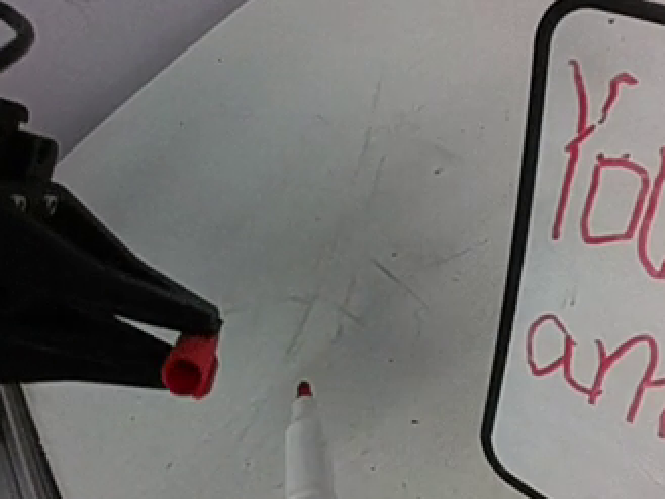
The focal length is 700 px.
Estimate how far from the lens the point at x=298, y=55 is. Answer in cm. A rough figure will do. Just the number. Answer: 59
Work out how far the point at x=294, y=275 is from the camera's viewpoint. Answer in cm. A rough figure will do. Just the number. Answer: 45
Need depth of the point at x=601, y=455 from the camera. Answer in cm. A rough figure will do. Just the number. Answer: 25
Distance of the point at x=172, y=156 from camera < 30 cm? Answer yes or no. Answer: no
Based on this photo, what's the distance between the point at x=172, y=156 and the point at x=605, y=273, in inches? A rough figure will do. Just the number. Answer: 17
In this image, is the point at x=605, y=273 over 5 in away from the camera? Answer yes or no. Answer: yes
